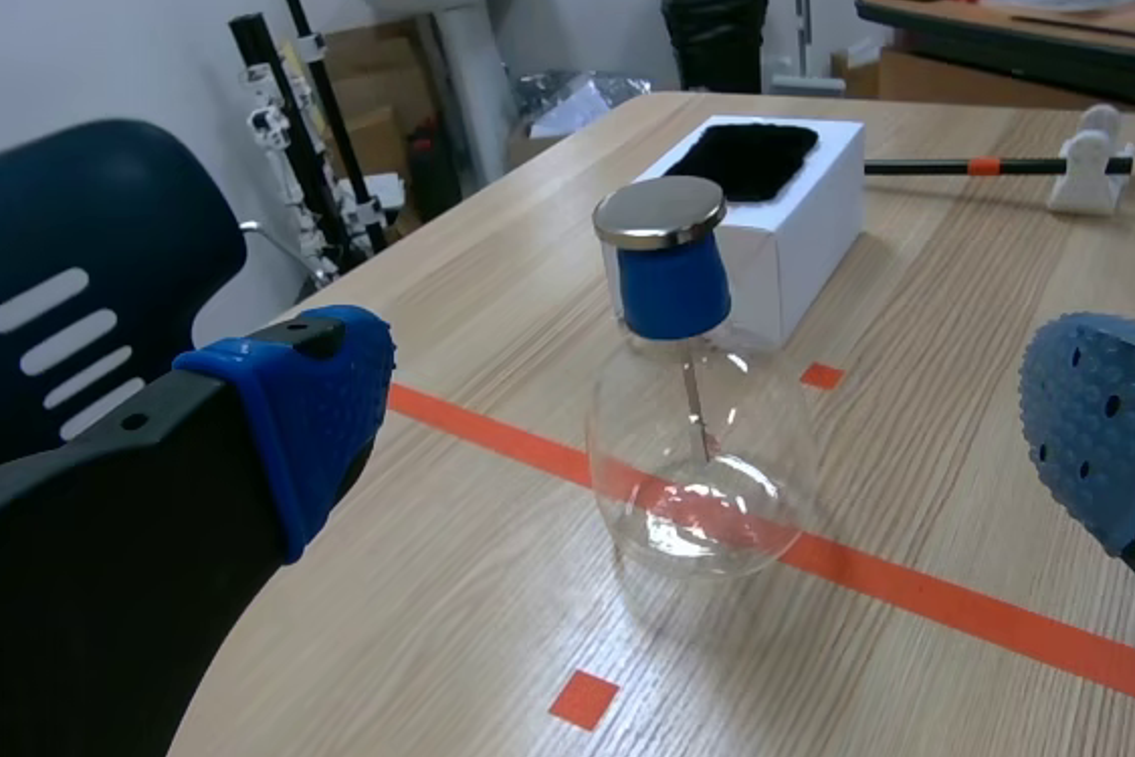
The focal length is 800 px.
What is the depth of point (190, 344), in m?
1.023
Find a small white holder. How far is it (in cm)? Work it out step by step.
Location: (1083, 190)
Endpoints: (1082, 212), (1109, 106)
Size in pixels = sqrt((1109 - 1082)^2 + (212 - 106)^2) = 109 px
Actual size: about 7.0 cm
Depth = focal length * actual size / size in pixels = 800 * 7.0 / 109 = 51.4 cm
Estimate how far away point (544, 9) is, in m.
2.492
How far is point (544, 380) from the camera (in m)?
0.465
